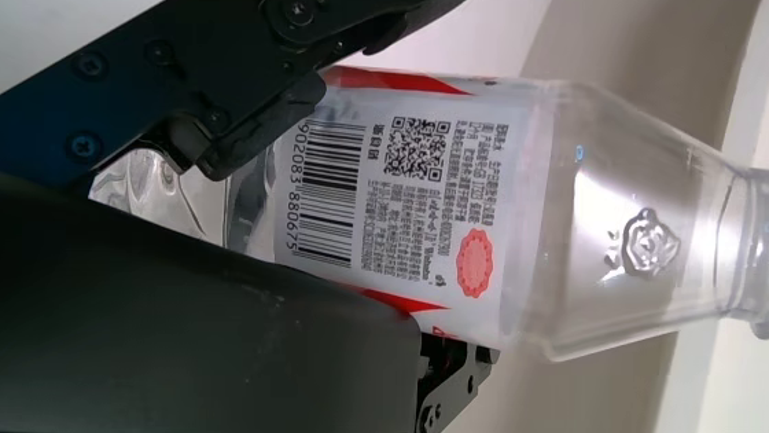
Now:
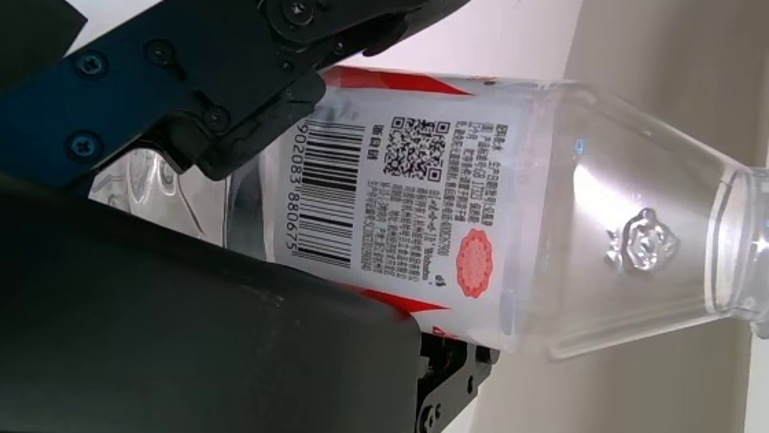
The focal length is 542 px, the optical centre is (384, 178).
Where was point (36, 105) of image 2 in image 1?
on the gripper
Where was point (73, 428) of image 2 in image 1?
on the gripper
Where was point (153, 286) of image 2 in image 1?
on the gripper
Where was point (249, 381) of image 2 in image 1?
on the gripper
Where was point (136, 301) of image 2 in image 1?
on the gripper
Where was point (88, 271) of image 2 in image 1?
on the gripper
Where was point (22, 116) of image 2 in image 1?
on the gripper
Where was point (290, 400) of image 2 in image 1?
on the gripper
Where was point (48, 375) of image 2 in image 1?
on the gripper
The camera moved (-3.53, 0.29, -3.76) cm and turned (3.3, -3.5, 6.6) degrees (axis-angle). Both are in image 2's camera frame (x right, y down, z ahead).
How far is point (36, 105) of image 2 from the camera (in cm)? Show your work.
In image 1: it moves with the camera, so can't triangulate
Depth by eye ≈ 6.5 cm
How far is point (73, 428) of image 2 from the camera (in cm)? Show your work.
In image 1: it moves with the camera, so can't triangulate
Depth by eye ≈ 5.2 cm
